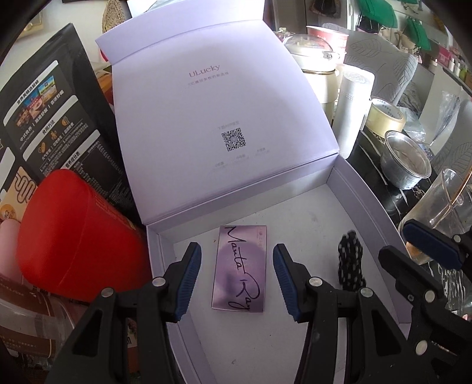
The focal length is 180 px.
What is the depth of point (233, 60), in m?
0.159
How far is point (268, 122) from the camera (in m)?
0.164
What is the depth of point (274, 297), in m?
0.159
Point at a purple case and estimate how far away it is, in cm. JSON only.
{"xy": [239, 270], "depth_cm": 16.5}
